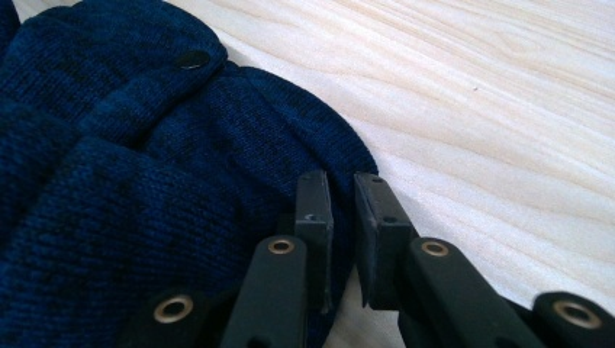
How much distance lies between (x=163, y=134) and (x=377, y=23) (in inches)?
4.72

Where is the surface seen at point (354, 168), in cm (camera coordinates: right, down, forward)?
(1.4, -0.1, 9.5)

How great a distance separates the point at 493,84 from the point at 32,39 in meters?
0.167

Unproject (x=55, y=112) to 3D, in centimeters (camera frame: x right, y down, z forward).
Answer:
(-6.7, -1.6, 8.4)

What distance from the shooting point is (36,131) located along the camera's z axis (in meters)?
0.062

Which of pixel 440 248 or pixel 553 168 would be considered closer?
pixel 440 248

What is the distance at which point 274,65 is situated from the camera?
0.149 meters

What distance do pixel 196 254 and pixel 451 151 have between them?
3.98 inches

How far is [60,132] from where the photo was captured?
0.066 metres

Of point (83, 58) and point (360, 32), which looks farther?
point (360, 32)

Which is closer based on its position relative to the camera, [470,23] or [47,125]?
[47,125]

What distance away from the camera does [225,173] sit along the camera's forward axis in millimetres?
90

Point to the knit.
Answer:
[145, 180]

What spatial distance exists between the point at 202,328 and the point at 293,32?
145 mm

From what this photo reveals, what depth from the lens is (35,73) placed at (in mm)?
86

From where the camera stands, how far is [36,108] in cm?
8.4

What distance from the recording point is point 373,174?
0.097 meters

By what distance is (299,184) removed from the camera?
8.5 centimetres
